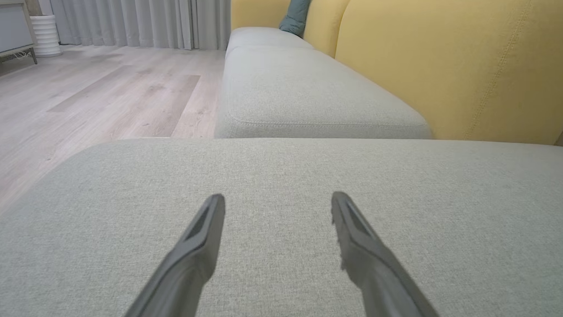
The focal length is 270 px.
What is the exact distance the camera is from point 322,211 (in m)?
0.295

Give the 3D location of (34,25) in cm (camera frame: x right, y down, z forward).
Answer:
(-228.2, -123.3, 242.7)

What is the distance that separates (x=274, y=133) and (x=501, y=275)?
49.0 centimetres

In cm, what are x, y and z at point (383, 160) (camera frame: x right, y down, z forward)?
(15.4, 0.3, 41.1)

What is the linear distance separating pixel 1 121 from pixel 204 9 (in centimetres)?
267.0

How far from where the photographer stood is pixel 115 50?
3121mm

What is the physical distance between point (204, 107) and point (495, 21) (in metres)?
1.434

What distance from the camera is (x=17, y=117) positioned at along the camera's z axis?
1356mm

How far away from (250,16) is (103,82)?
145.0cm

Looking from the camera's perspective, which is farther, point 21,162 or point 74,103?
point 74,103

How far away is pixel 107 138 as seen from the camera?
1.214 meters

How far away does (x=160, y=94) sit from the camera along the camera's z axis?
72.04 inches

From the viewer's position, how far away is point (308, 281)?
219 mm

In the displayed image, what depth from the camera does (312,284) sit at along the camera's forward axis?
0.715 ft

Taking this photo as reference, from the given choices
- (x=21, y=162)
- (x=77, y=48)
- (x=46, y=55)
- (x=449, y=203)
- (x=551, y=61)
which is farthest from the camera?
(x=77, y=48)

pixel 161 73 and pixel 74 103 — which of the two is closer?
pixel 74 103

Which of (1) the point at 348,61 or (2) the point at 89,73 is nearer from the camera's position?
(1) the point at 348,61

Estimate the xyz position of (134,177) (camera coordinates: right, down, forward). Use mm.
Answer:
(-188, 24, 341)

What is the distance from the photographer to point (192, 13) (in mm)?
3360

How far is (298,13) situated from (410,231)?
238.1 cm

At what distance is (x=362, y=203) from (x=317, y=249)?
9.2 centimetres

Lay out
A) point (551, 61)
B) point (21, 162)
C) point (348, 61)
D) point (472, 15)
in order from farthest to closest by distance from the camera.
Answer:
point (348, 61) > point (21, 162) > point (472, 15) > point (551, 61)

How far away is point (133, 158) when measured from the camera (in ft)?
1.278
